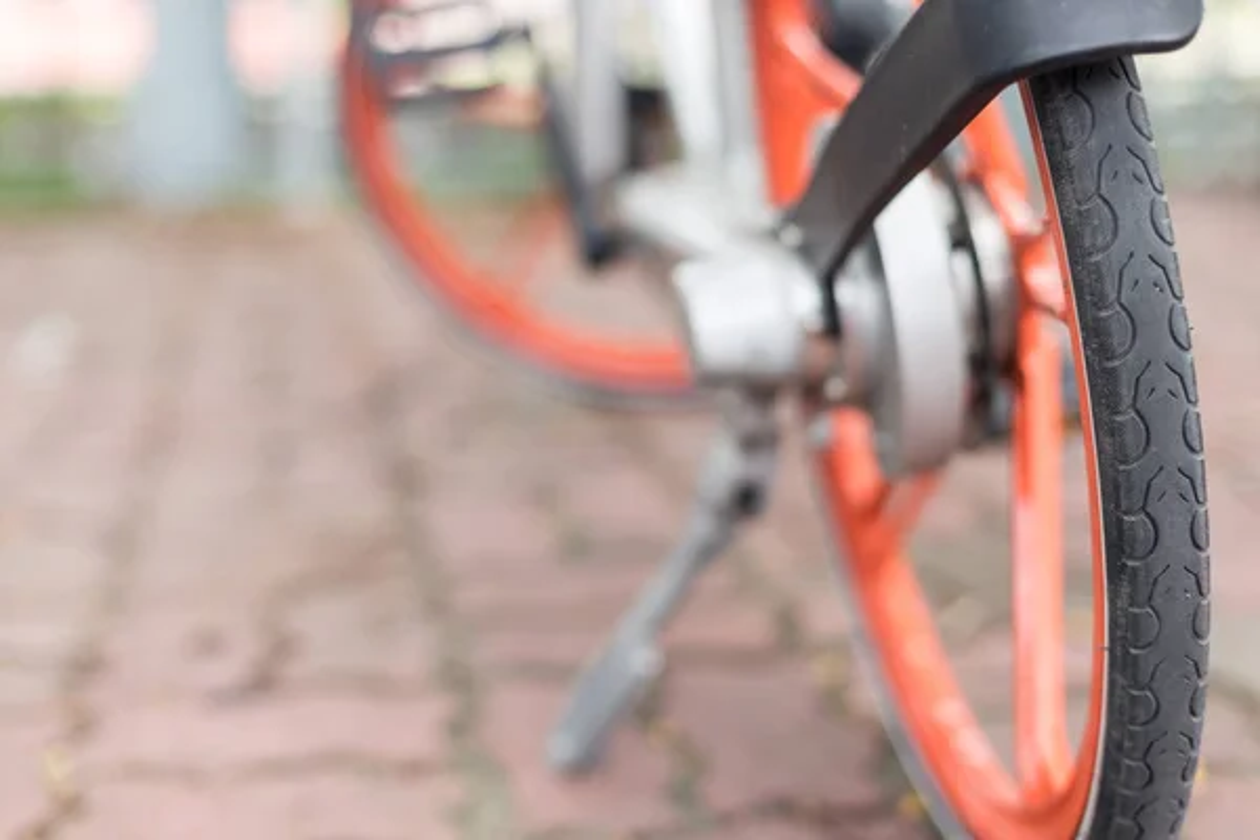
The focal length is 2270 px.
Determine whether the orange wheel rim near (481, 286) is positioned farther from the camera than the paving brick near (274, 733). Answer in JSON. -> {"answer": true}
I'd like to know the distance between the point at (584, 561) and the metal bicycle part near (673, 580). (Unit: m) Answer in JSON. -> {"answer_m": 0.31}
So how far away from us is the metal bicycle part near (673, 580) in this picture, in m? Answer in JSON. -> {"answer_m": 1.36}
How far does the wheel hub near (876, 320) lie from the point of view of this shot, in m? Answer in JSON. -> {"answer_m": 1.18}
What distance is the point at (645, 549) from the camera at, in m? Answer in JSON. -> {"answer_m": 1.69}
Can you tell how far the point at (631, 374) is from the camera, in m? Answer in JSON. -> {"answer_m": 1.86}
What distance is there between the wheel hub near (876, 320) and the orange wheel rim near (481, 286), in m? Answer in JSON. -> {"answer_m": 0.85}
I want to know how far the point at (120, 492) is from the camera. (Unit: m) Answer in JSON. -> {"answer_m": 1.81}
